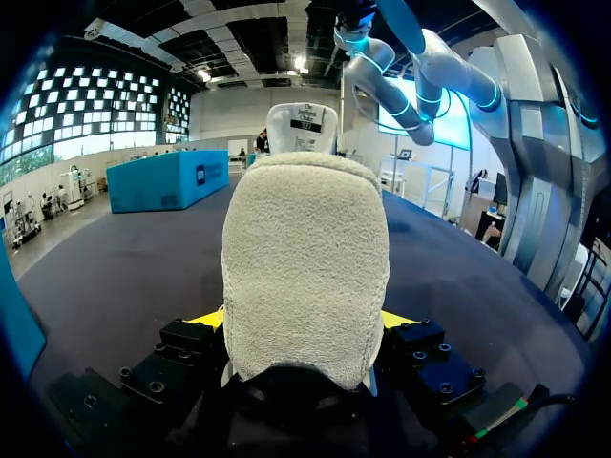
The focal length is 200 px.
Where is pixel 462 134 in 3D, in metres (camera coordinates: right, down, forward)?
(1.593, -1.002, 1.364)

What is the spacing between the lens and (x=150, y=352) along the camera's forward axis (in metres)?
0.095

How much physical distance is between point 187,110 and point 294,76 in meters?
4.059

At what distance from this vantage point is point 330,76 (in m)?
5.523

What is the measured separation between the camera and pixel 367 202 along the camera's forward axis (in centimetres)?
6.3

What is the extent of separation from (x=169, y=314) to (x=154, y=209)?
40.3 cm

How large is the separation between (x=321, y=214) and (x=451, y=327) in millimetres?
165

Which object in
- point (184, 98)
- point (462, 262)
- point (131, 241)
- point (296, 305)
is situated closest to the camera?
point (296, 305)

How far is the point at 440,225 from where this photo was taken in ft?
1.261

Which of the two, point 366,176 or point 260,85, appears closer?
point 366,176

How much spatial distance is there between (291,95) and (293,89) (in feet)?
0.922

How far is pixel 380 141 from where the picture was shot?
4196 mm

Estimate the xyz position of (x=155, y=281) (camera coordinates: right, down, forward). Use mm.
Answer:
(-161, 52, 171)

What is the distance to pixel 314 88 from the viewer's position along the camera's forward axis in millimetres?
5821

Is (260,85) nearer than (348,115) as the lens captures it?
No

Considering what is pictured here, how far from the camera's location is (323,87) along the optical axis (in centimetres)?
582.5

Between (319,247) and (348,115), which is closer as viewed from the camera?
(319,247)

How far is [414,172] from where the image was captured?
3.151m

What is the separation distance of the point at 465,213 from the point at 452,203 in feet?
2.021

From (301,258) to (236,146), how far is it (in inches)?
290.65

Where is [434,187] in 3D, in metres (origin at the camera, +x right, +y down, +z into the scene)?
(2.118, -0.749, 2.704)

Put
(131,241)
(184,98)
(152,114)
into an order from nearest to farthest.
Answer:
(131,241) → (152,114) → (184,98)

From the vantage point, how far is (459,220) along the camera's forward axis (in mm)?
2328
